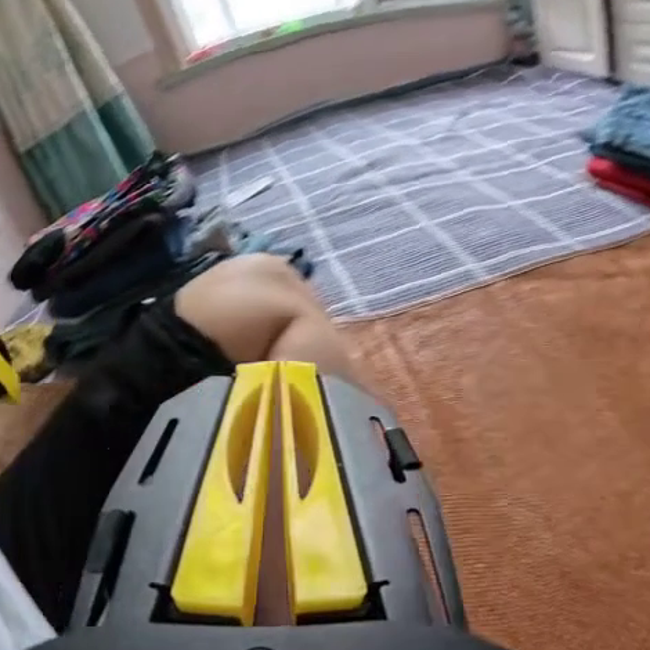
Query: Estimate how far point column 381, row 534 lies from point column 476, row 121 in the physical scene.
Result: Approx. 1.592 metres.
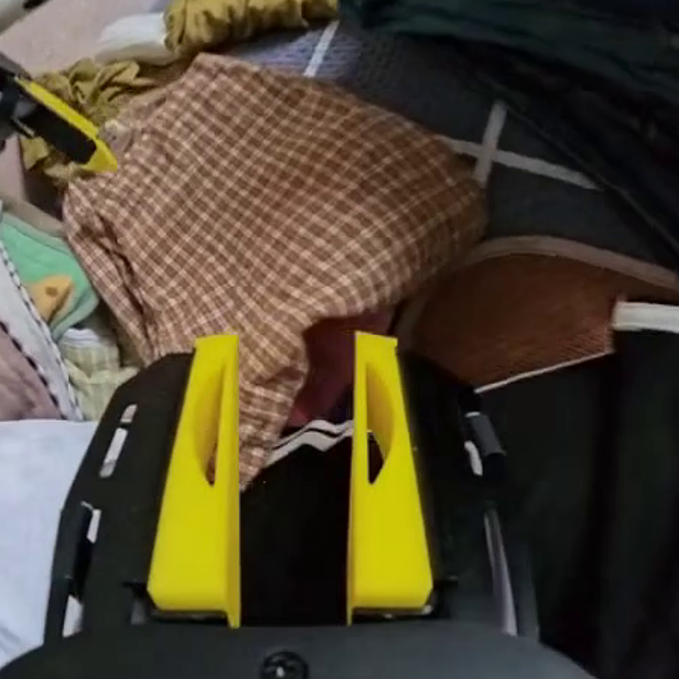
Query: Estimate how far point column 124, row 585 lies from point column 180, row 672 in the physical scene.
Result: Approx. 0.022 metres.
